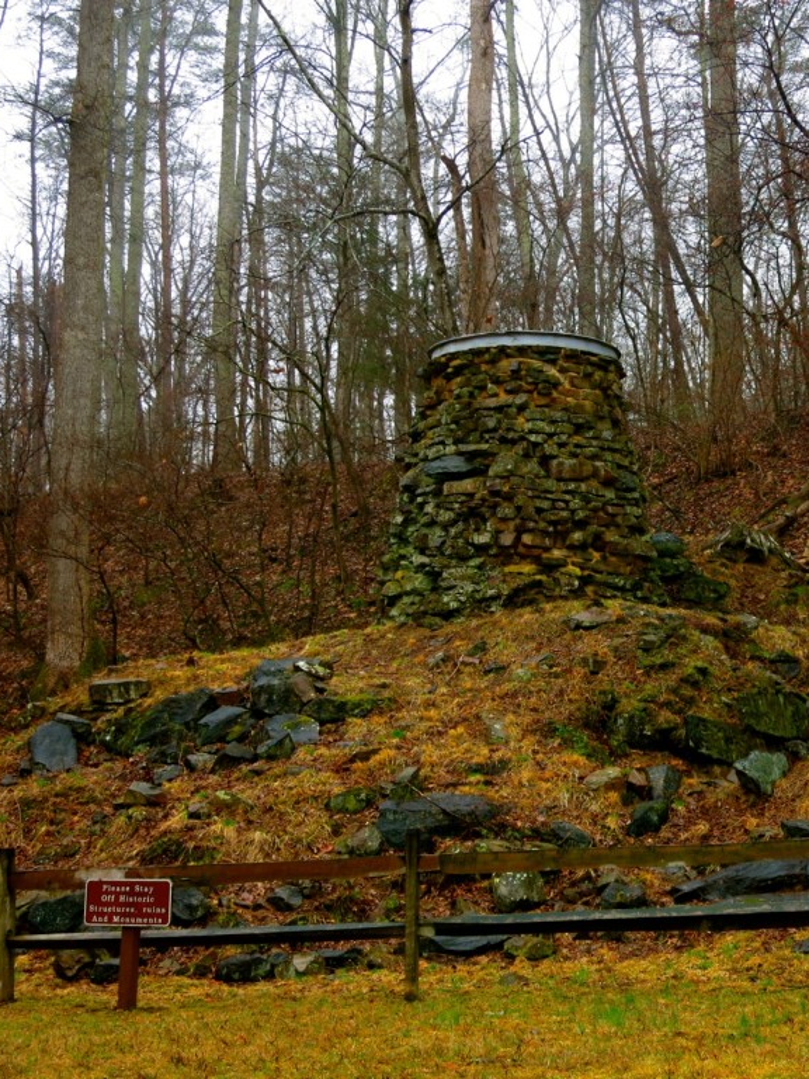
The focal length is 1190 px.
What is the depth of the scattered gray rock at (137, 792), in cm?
881.2
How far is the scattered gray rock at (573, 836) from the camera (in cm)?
807.8
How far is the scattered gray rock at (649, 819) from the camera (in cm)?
831.2
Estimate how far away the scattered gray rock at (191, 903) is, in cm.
749.0
